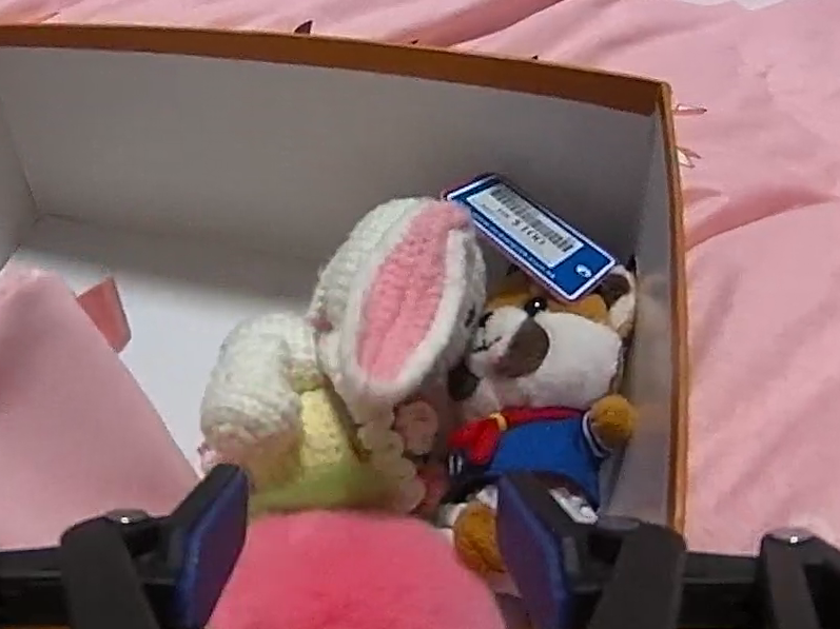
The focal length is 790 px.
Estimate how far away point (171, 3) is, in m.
0.546
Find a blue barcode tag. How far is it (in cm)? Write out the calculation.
Position in the image: (530, 233)
Opposite edges: (463, 185), (599, 288)
Size in pixels = √((599 − 463)² + (288 − 185)²) = 171 px
True size ≈ 6.4 cm
Depth = focal length × true size ÷ size in pixels = 790 × 6.4 ÷ 171 = 29.6 cm
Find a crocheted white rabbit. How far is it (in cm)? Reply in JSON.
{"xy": [377, 338], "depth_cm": 21.4}
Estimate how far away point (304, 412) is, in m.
0.233
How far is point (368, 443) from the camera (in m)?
0.233
